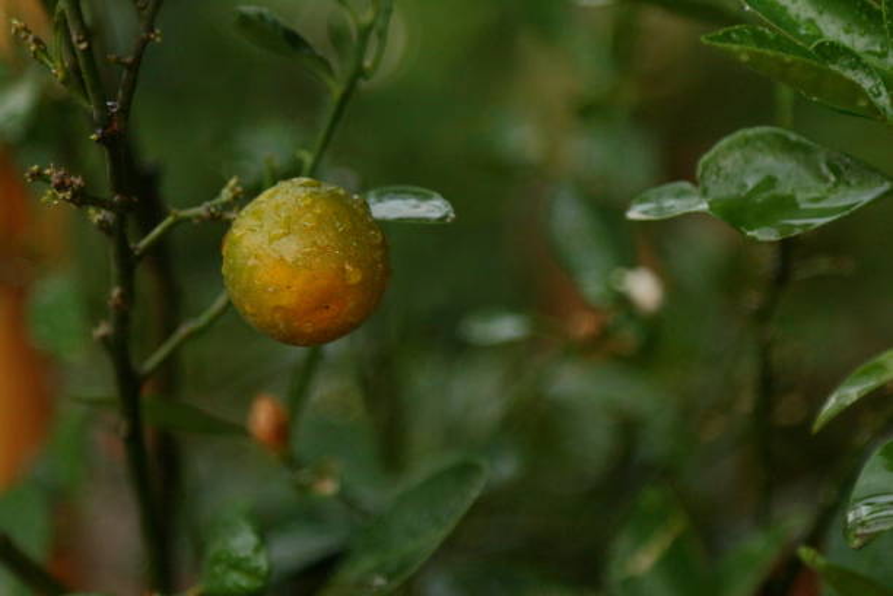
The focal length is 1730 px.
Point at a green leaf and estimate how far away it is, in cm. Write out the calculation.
Location: (794, 67)
Endpoints: (705, 35), (883, 113)
Span in the image = sqrt((883 - 705)**2 + (113 - 35)**2) = 194 px
Actual span ~ 4.1 cm
Distance from the camera = focal length * actual span / span in the image = 1730 * 4.1 / 194 = 36.6 cm
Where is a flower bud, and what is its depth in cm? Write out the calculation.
Location: (269, 424)
Endpoints: (258, 393), (279, 455)
Span in the image = sqrt((279 - 258)**2 + (455 - 393)**2) = 65 px
Actual span ~ 1.9 cm
Distance from the camera = focal length * actual span / span in the image = 1730 * 1.9 / 65 = 50.6 cm
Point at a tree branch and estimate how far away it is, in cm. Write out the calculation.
Location: (193, 215)
Endpoints: (133, 249), (241, 190)
Span in the image = sqrt((241 - 133)**2 + (249 - 190)**2) = 123 px
Actual span ~ 2.7 cm
Distance from the camera = focal length * actual span / span in the image = 1730 * 2.7 / 123 = 38.0 cm
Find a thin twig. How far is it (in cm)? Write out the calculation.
Location: (768, 376)
Endpoints: (762, 519), (776, 244)
Span in the image = sqrt((776 - 762)**2 + (519 - 244)**2) = 275 px
Actual span ~ 8.1 cm
Distance from the camera = focal length * actual span / span in the image = 1730 * 8.1 / 275 = 51.0 cm
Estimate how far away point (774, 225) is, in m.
0.381
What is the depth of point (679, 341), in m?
0.642
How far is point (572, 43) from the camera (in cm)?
68.1
